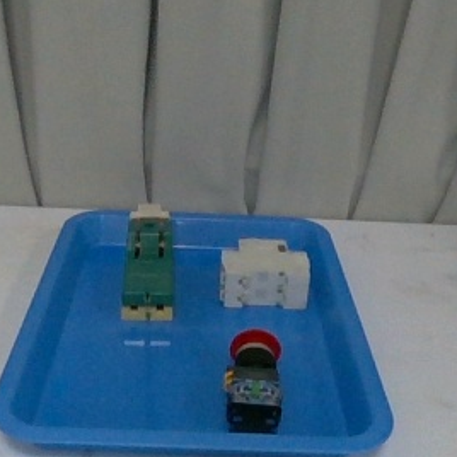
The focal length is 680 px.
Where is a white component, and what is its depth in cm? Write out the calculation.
Location: (265, 275)
Opposite edges: (220, 272), (309, 274)
Size in the image = sqrt((309 - 220)^2 + (274 - 272)^2) = 89 px
Physical size: about 7.7 cm
Depth = focal length * physical size / size in the image = 680 * 7.7 / 89 = 58.8 cm
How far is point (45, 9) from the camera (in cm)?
62.3
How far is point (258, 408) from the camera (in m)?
0.46
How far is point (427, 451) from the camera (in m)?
0.46
